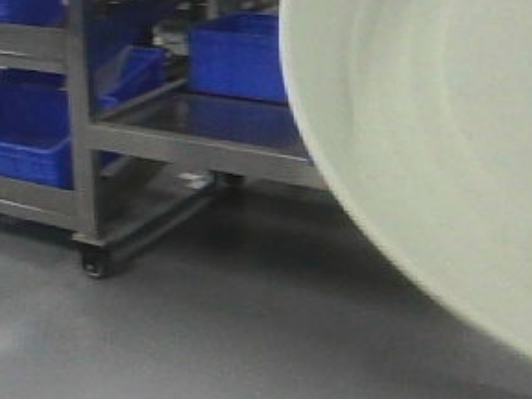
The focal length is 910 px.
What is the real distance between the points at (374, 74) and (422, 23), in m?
0.02
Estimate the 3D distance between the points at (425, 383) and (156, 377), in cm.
53.2
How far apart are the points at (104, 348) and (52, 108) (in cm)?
93.8
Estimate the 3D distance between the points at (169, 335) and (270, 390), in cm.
32.8
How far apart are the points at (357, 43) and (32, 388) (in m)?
1.59
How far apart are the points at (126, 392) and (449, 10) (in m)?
1.56
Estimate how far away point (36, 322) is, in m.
2.04
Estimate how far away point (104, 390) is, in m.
1.81
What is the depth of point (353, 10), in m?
0.25
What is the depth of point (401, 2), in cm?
25.4
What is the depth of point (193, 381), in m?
1.81
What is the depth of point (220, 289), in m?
2.20
